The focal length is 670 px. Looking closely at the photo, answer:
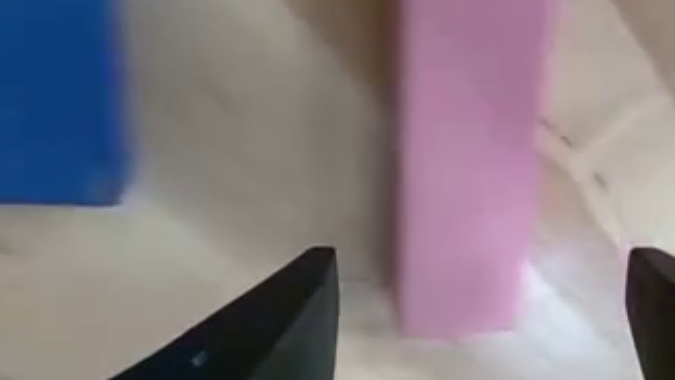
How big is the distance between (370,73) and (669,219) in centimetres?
7.8

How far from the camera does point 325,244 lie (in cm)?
14.2

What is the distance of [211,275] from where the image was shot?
14.4cm

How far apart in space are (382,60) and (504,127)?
0.027 meters

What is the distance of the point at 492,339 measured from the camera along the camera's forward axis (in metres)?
0.158

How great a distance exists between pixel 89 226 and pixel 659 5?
0.118 meters

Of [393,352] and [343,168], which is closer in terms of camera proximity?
[343,168]

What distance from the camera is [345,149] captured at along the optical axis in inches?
5.20

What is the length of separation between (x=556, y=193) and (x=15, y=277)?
110 mm

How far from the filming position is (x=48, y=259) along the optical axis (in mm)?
139

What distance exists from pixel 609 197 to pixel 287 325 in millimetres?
91

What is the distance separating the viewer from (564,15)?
12.1 centimetres

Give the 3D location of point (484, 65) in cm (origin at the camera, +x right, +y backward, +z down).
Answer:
(2.7, -12.1, -2.3)

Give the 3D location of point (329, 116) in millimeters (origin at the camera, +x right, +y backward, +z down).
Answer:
(-1, -129, -14)

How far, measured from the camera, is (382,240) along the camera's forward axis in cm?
14.2

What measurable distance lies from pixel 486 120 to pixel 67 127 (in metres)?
0.073

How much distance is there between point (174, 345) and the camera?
0.075 meters

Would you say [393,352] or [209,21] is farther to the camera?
[393,352]

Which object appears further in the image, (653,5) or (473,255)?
(473,255)

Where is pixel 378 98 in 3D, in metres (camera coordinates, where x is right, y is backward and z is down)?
(0.008, -0.128, -0.018)

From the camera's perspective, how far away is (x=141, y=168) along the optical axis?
0.431 ft
